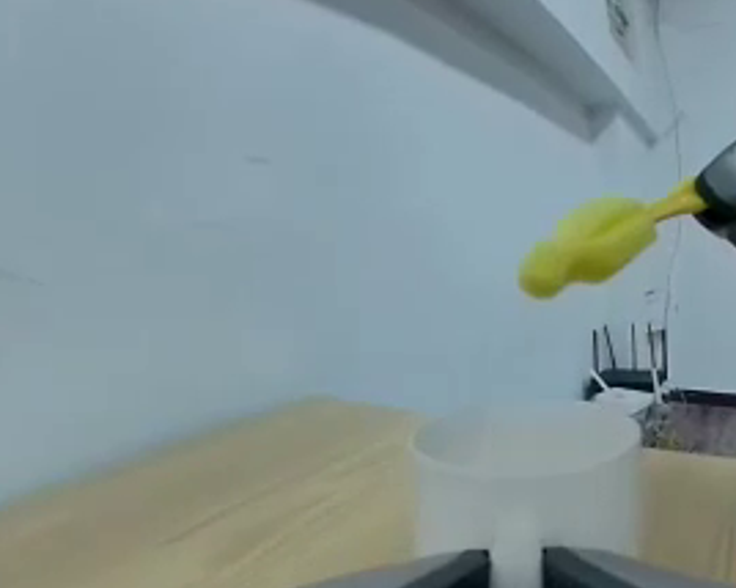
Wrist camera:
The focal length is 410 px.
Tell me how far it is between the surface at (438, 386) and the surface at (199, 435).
45.2 centimetres

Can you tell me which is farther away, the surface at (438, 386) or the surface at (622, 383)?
the surface at (622, 383)

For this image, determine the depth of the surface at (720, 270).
159.0 centimetres

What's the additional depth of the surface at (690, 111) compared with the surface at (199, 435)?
107.2 centimetres

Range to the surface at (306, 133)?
59.7 centimetres

